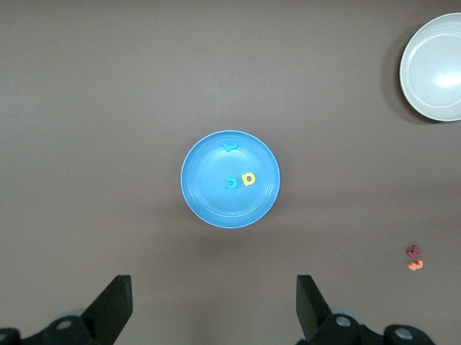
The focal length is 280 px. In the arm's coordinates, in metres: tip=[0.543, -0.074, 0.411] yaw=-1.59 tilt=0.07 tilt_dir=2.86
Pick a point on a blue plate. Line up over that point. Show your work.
Blue plate: at (229, 172)
Going straight down, the gripper lands at: (231, 174)
Gap right in the picture ≈ -0.005 m
Gap up in the picture ≈ 0.005 m
Picture right, in the arm's axes = (cos(yaw), sin(yaw)) = (cos(-1.59), sin(-1.59)) = (-0.019, -1.000)
Picture up, in the arm's axes = (-sin(yaw), cos(yaw)) = (1.000, -0.019)
Move = gap right × picture right + gap up × picture up = -0.005 × (-0.019, -1.000) + 0.005 × (1.000, -0.019) = (0.005, 0.005) m
New position = tip + move = (0.543, -0.074) + (0.005, 0.005) = (0.548, -0.069) m
Distance to move = √(0.005² + 0.005²) = 0.007 m
Lined up already (within 0.02 m)? 0.007 < 0.02, so yes
